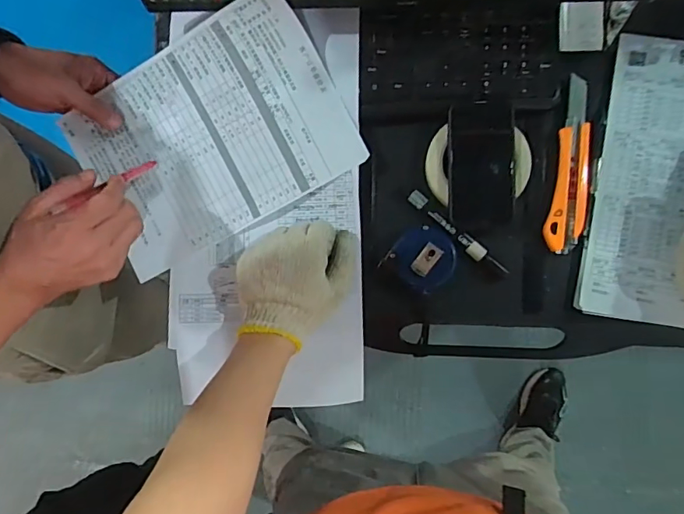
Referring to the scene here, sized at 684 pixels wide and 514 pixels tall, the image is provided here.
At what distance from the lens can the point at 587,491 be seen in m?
1.261

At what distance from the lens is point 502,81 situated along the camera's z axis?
0.520 meters

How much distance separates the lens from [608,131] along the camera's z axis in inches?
20.58

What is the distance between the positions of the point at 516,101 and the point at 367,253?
222mm

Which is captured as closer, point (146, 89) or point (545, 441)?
point (146, 89)

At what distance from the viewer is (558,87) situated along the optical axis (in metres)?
0.522

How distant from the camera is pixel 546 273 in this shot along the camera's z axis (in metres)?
0.530

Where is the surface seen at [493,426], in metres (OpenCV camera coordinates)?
(0.429, 0.480, 1.393)

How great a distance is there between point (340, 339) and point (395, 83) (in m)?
0.291

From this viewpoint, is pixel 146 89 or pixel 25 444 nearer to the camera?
pixel 146 89

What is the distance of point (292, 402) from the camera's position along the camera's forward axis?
59.5 centimetres

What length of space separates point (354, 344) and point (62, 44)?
2136mm

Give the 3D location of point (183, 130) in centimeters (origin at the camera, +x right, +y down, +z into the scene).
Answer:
(-17.8, -14.2, 54.8)

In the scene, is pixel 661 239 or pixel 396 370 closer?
pixel 661 239

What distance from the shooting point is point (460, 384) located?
4.600ft

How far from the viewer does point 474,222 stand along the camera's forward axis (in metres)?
0.534

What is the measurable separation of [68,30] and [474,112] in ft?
6.902

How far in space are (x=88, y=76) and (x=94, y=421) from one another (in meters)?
1.279

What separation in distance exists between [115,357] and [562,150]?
26.36 inches

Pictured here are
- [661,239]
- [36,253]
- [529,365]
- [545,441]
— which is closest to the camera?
[36,253]

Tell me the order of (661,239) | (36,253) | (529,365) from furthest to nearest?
(529,365), (661,239), (36,253)

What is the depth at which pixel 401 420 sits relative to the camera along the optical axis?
141.2 cm

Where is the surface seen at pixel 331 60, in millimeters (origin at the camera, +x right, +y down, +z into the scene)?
(-12, -213, 535)
